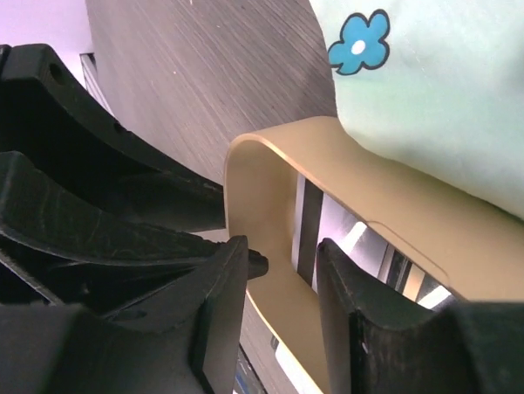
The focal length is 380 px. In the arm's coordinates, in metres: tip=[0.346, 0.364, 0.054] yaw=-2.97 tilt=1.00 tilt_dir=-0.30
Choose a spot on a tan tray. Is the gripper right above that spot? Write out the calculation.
Tan tray: at (478, 250)
Where the gripper would land: (331, 222)
Gap right in the picture ≈ 0.068 m
Gap up in the picture ≈ 0.030 m (measured parallel to the ground, though from here the point appears below the landing spot)
Picture right, in the arm's axes = (cos(yaw), sin(yaw)) = (cos(-2.97), sin(-2.97)) = (-0.985, -0.171)
Picture up, in the arm's axes = (-sin(yaw), cos(yaw)) = (0.171, -0.985)
Move = gap right × picture right + gap up × picture up = 0.068 × (-0.985, -0.171) + 0.030 × (0.171, -0.985) = (-0.062, -0.041) m
New position = tip + move = (0.346, 0.364) + (-0.062, -0.041) = (0.284, 0.323) m
Distance to move = √((-0.062)² + (-0.041)²) = 0.074 m
Lined up (within 0.02 m)? 0.074 ≥ 0.02, so no
